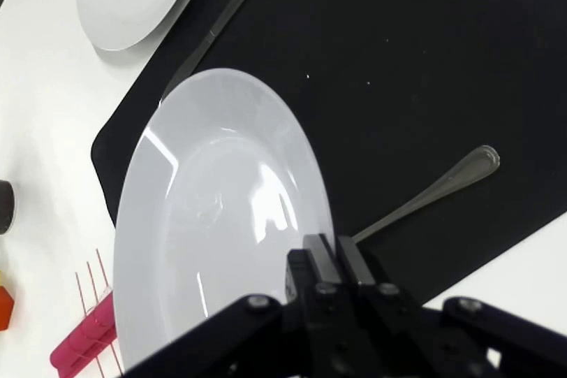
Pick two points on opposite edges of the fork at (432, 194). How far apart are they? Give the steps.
Physical size: about 9.4 cm
Endpoints: (371, 236), (496, 152)
Apparent size = sqrt((496 - 371)^2 + (236 - 152)^2) = 151 px
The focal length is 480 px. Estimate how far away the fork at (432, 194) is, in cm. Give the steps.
Distance = focal length * physical size / apparent size = 480 * 9.4 / 151 = 29.9 cm
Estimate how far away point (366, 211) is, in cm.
34.0
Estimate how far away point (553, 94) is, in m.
0.27
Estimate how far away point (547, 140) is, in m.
0.27
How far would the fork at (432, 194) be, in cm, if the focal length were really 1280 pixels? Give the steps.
Distance = focal length * physical size / apparent size = 1280 * 9.4 / 151 = 79.7 cm
